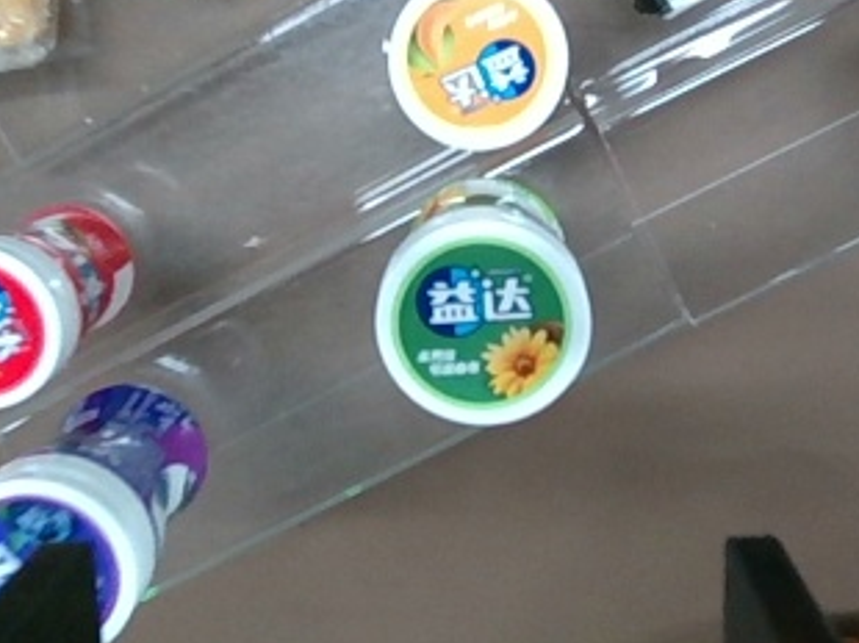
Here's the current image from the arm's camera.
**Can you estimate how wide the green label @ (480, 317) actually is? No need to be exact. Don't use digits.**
four centimetres

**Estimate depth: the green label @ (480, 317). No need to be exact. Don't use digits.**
twenty-seven centimetres

